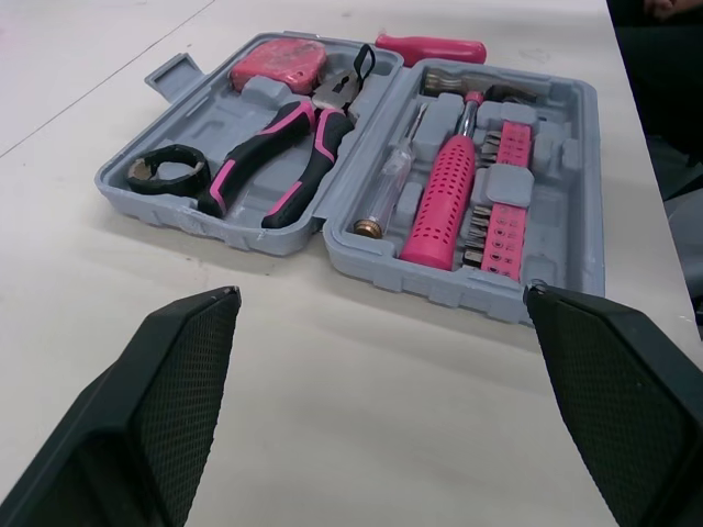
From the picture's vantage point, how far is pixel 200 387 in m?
0.08

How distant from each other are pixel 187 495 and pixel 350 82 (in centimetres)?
27.2

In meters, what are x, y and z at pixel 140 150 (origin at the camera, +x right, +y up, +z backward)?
(-0.118, 0.064, -0.240)

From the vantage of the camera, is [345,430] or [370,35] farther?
[370,35]

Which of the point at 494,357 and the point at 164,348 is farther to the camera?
the point at 494,357

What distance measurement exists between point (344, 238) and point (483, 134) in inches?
5.06

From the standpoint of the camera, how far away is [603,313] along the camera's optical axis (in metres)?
0.07

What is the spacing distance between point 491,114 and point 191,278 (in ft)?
0.65

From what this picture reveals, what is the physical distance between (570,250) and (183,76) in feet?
0.83

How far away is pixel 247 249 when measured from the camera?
21.0cm

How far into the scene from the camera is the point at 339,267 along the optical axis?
197 millimetres

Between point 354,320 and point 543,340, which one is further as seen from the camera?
point 354,320

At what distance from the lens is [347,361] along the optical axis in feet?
0.59

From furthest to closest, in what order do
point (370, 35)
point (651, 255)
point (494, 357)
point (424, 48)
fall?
point (370, 35) → point (424, 48) → point (651, 255) → point (494, 357)

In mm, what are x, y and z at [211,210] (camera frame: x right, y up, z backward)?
(-69, 27, -213)

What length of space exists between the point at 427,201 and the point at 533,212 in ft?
0.19

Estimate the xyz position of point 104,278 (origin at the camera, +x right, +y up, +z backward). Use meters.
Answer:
(-0.120, -0.006, -0.209)

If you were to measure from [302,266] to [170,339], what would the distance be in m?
0.14

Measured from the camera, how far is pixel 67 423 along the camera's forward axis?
58 millimetres

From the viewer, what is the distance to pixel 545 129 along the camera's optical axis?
266 millimetres

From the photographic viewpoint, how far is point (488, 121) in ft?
0.86

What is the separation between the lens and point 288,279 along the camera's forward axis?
0.677ft

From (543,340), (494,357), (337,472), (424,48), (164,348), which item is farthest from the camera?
(424,48)
